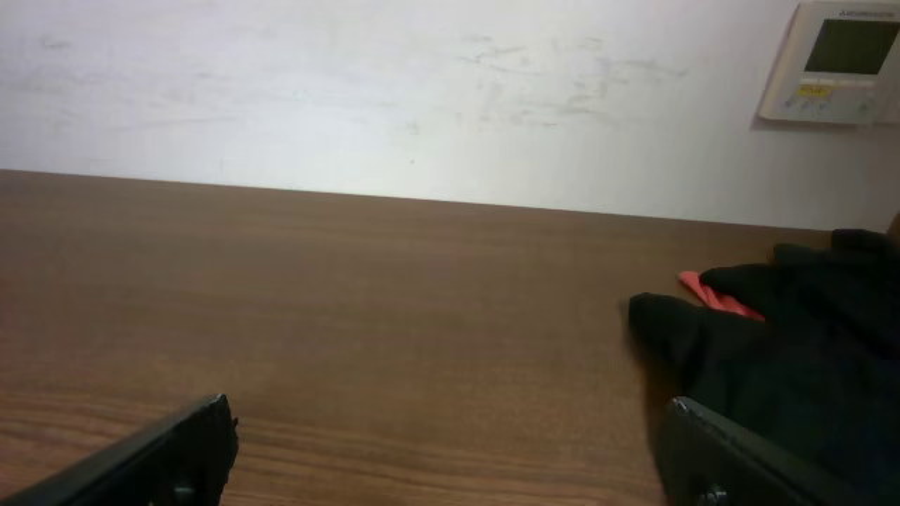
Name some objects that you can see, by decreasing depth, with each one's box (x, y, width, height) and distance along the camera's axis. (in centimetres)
- white wall thermostat: [759, 3, 141, 122], 51.9 cm
- red cloth: [678, 271, 87, 49], 43.3 cm
- black cloth: [629, 231, 271, 274], 31.9 cm

